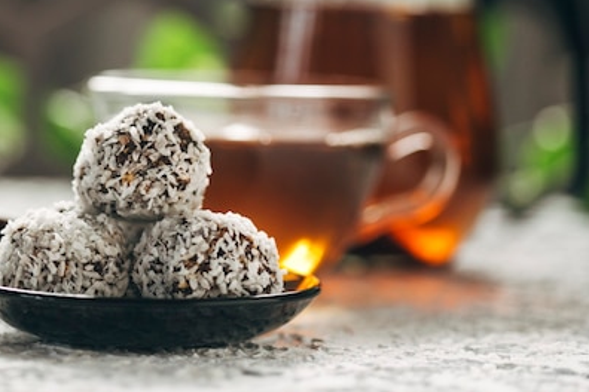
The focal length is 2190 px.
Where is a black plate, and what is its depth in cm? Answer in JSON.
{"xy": [139, 315], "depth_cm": 57.5}
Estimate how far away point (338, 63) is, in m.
0.777
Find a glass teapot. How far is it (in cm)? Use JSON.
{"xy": [372, 27], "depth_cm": 77.5}
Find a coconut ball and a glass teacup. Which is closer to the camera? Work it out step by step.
Coconut ball: pixel (206, 257), depth ≈ 58.0 cm
Glass teacup: pixel (298, 156), depth ≈ 69.2 cm
Compare the depths: 58.0 < 69.2
Answer: coconut ball
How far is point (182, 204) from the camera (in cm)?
58.8
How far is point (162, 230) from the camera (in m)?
0.586
